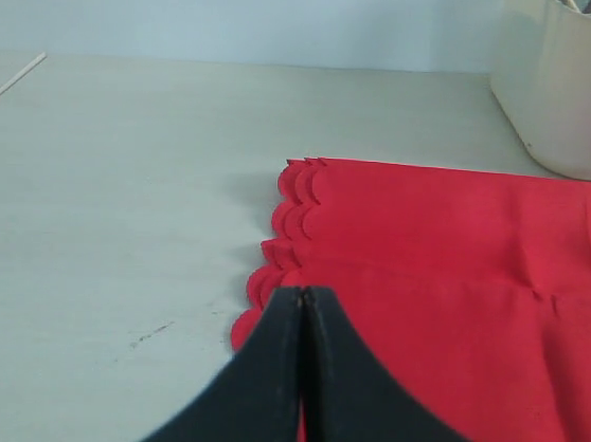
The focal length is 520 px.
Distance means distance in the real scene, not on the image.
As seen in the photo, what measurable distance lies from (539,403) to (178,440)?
285mm

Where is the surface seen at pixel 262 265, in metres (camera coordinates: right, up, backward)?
(-0.024, -0.033, -0.382)

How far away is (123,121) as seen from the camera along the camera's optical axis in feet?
1.78

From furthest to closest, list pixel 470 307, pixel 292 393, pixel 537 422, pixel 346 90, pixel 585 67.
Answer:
pixel 346 90 → pixel 585 67 → pixel 470 307 → pixel 537 422 → pixel 292 393

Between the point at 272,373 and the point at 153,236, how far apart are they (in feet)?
1.12

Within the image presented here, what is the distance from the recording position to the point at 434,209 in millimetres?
416

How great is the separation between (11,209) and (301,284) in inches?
9.84

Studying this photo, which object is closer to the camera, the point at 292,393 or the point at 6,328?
the point at 292,393

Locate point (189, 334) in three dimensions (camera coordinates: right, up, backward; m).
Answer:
(-0.067, -0.071, -0.335)

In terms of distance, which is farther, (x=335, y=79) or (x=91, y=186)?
(x=335, y=79)

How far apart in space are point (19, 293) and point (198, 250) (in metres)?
0.12

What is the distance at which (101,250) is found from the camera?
393mm

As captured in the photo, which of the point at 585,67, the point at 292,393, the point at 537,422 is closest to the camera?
the point at 292,393

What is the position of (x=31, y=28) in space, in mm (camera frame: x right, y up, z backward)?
(-332, 243, -650)

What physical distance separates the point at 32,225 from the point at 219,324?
184mm

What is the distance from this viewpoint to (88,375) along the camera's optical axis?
31.3 cm

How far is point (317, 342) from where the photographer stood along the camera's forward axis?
9.2 centimetres

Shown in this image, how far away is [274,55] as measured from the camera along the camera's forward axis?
655mm

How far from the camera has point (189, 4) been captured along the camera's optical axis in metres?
0.62

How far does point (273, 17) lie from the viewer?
622 mm

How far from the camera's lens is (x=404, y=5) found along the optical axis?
1.979 ft

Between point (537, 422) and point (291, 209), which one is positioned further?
point (291, 209)
